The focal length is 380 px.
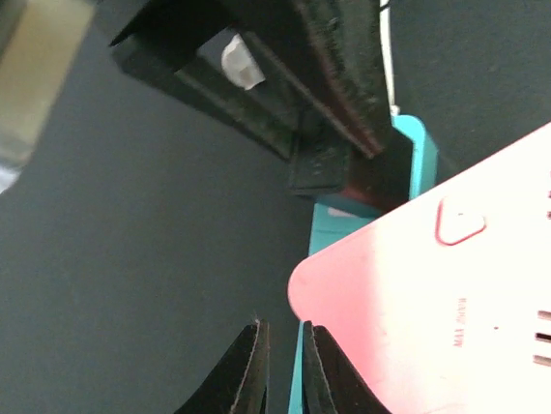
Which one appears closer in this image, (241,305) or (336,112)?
(336,112)

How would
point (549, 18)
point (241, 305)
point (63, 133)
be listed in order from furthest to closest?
point (63, 133) → point (241, 305) → point (549, 18)

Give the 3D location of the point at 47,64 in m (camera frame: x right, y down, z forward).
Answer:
(-0.038, -0.024, 0.063)

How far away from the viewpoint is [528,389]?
0.104 m

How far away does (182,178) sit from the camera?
28.0 cm

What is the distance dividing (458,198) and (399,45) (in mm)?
124

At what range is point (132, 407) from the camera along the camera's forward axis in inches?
10.41

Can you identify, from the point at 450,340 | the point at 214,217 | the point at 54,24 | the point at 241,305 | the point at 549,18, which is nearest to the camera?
the point at 54,24

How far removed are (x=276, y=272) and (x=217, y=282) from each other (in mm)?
46

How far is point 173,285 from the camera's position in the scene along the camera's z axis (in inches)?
10.45

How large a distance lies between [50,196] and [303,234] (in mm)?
284

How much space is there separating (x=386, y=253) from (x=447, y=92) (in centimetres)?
10.7

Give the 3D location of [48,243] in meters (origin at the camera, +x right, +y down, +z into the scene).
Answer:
(-0.215, 0.035, 0.361)

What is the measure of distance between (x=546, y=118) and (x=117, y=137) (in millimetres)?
308

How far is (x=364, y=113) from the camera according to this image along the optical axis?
4.50 inches

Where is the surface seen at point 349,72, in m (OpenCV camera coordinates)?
(0.021, -0.038, 0.106)

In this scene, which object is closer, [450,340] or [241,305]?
[450,340]

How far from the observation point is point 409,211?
0.128m

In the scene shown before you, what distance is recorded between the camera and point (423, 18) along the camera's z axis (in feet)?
0.670

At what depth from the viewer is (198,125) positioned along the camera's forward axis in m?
0.281

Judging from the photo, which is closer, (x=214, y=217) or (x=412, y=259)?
(x=412, y=259)

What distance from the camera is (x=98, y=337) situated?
0.298 meters

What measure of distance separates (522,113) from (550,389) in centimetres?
12.1
